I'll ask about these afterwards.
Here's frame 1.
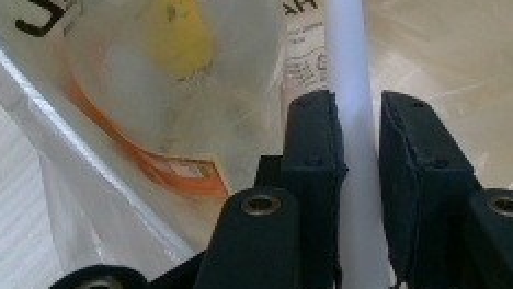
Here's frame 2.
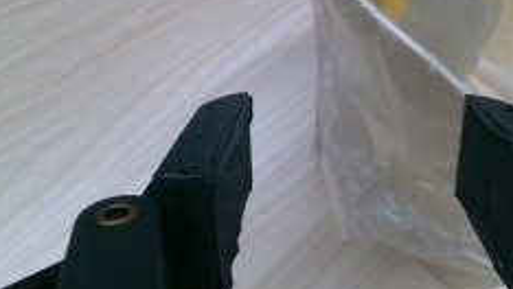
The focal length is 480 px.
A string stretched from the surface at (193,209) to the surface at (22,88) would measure 0.287 meters.
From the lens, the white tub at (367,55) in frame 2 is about 0.161 meters away.
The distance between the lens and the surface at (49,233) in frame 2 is 0.276 meters.
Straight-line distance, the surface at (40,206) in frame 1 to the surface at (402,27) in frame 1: 0.204 meters.
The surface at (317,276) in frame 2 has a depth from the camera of 0.256 meters.
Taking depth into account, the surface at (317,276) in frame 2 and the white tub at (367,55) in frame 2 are 0.139 meters apart.
